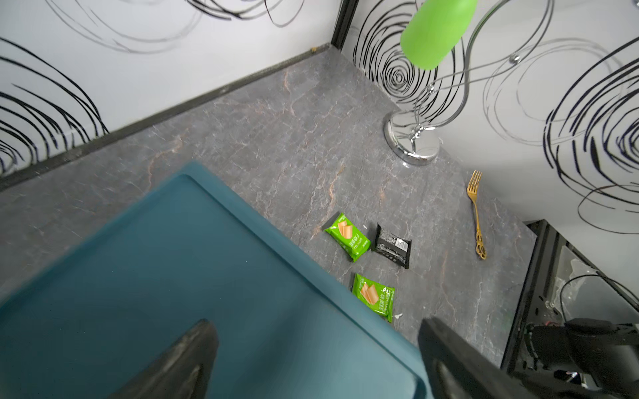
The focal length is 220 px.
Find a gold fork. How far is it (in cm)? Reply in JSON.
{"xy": [473, 183], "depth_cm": 55.0}
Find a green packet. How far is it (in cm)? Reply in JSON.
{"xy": [347, 234], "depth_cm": 39.3}
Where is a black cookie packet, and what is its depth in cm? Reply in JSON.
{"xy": [389, 245], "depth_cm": 40.3}
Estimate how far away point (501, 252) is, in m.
0.494
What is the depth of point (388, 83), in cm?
66.1
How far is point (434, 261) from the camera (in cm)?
43.7
